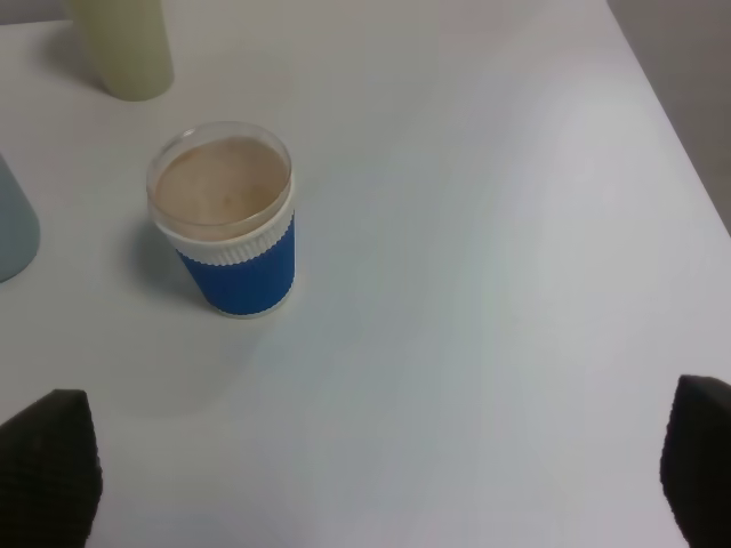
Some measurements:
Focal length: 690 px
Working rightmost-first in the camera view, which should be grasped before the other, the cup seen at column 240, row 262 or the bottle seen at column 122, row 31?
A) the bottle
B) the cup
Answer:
B
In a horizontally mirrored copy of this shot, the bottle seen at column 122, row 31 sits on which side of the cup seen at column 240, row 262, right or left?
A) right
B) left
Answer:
A
